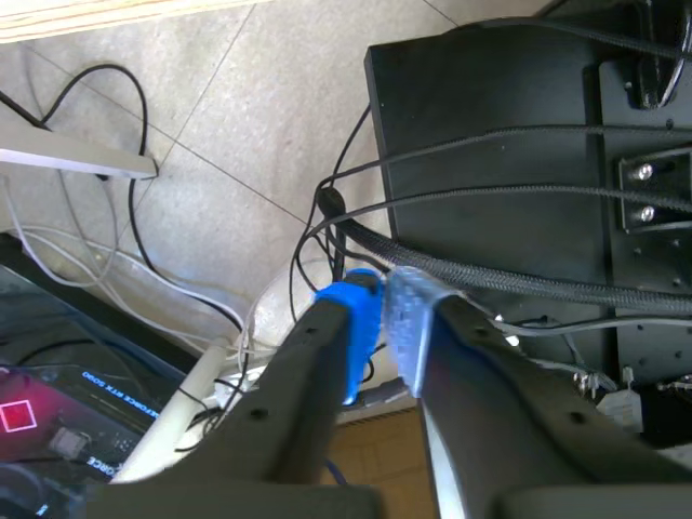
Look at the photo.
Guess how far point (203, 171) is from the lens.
77.9 centimetres

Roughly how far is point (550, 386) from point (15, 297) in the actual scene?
83.7 centimetres

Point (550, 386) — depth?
7.3 centimetres

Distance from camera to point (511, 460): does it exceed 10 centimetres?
No

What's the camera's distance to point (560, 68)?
30.3 centimetres

